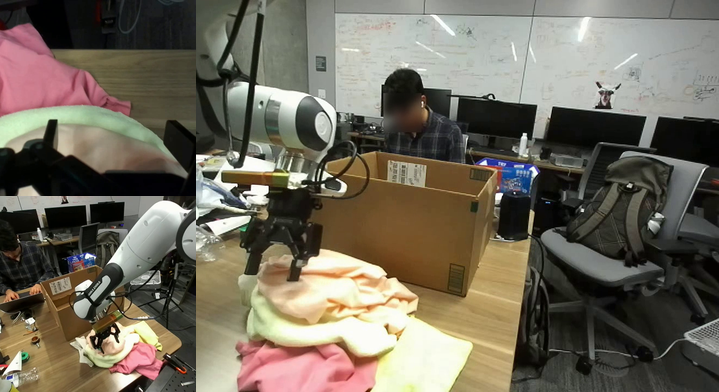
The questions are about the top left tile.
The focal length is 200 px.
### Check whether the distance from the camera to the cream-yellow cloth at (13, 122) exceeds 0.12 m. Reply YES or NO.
YES

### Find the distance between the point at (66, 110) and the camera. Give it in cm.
approx. 24.1 cm

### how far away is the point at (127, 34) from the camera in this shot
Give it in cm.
approx. 111.1 cm

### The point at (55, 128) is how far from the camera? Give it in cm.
approx. 13.8 cm

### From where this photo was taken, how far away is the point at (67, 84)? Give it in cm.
approx. 28.2 cm

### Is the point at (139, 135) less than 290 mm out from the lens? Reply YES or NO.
YES

